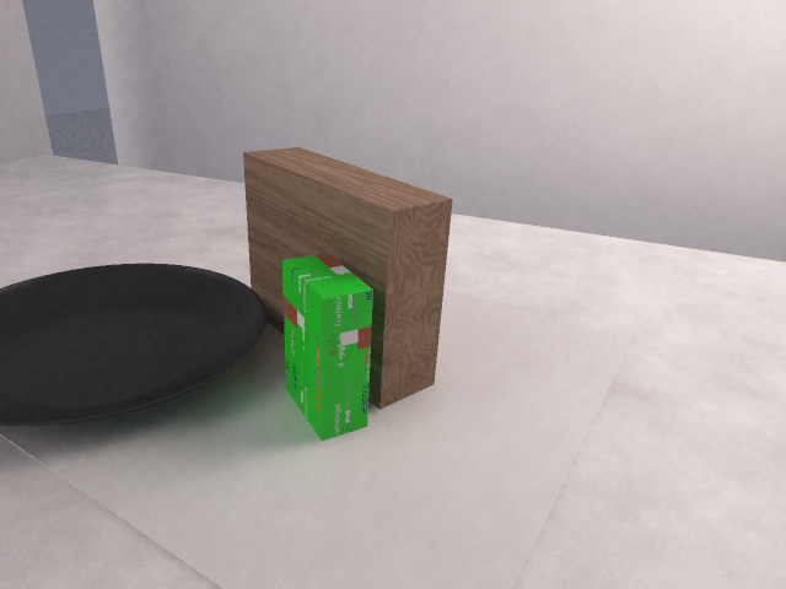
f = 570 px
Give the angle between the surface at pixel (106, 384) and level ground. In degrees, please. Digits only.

0

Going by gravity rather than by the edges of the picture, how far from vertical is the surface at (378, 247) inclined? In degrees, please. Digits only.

0

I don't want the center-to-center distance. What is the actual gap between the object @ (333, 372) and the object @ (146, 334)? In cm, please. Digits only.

2.4

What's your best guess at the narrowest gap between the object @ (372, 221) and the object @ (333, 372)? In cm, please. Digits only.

0.6

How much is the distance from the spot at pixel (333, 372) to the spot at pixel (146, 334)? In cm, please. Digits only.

17.2

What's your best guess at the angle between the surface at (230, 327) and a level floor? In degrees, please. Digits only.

22

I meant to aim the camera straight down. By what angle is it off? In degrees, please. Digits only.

65

